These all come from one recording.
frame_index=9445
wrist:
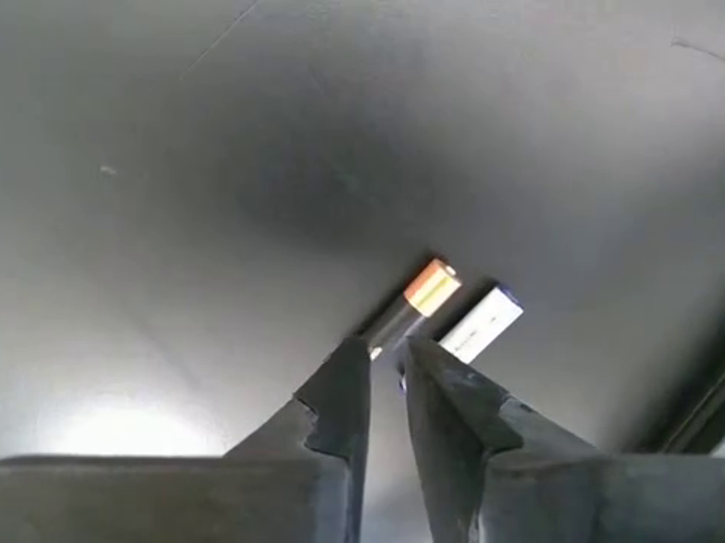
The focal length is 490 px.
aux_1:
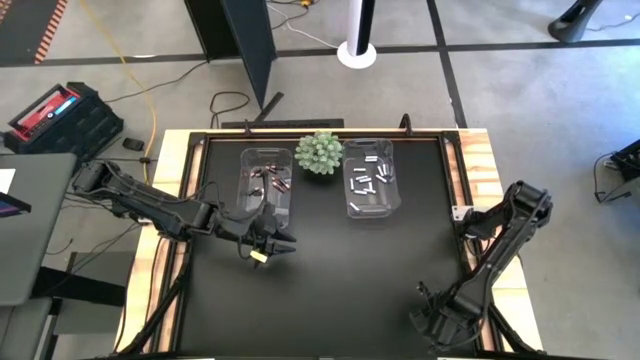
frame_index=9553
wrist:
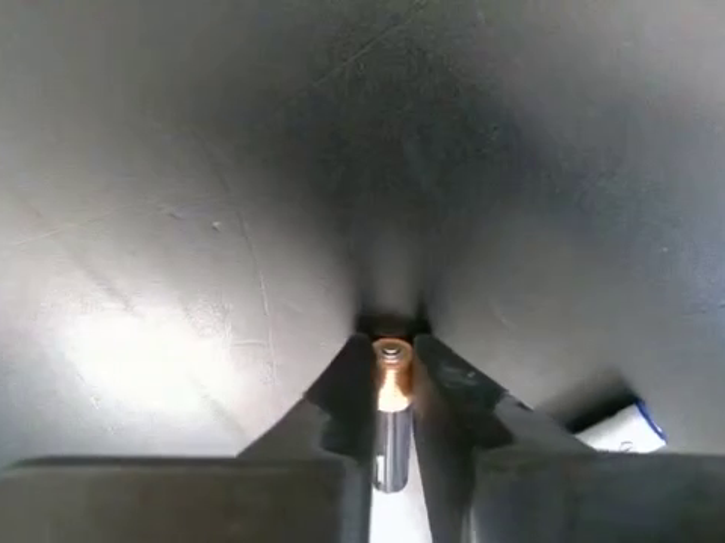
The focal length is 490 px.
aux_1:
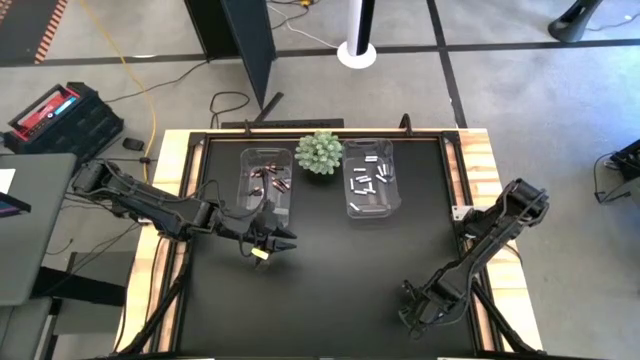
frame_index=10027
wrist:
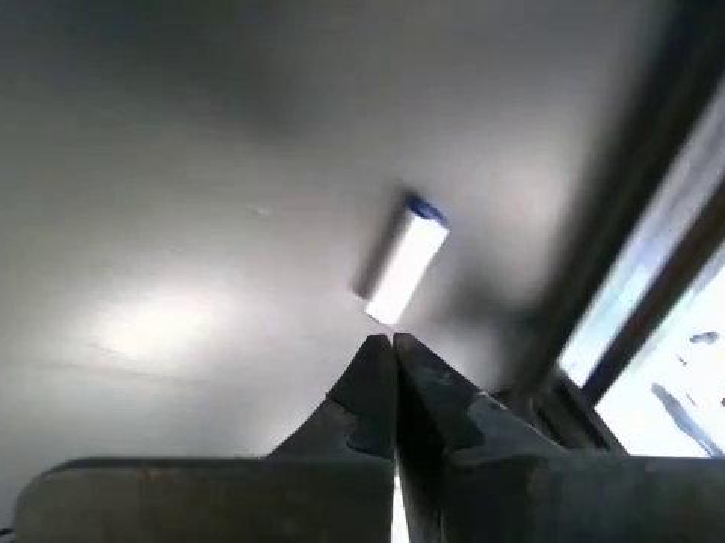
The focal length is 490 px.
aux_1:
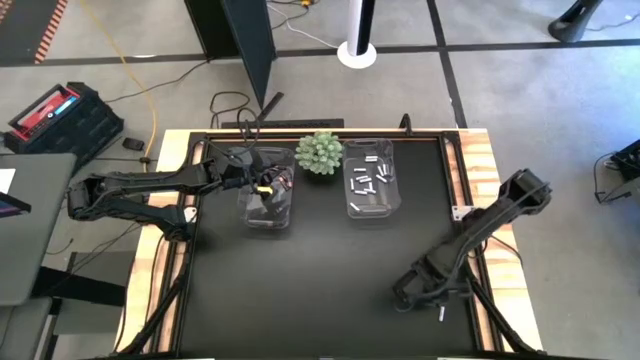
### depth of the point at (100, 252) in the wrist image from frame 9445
approx. 13.5 centimeters

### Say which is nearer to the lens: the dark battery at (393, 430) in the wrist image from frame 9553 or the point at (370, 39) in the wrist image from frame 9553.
the point at (370, 39) in the wrist image from frame 9553

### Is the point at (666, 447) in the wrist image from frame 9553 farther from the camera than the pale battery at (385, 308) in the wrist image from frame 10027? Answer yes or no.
no

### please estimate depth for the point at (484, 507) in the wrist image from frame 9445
approx. 6.4 centimeters

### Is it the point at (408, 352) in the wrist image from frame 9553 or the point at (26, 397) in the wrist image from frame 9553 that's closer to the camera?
the point at (408, 352) in the wrist image from frame 9553

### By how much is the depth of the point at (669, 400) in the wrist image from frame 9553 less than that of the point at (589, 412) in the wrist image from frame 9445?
4.8 centimeters

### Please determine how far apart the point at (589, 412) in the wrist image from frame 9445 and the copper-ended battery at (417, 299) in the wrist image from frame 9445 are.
approx. 7.2 centimeters

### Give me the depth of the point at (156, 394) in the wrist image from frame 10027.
approx. 17.7 centimeters

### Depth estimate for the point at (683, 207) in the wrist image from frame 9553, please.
approx. 9.1 centimeters

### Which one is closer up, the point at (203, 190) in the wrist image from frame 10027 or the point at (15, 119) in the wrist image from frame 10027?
the point at (15, 119) in the wrist image from frame 10027

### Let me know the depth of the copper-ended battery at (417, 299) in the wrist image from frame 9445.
approx. 14.2 centimeters

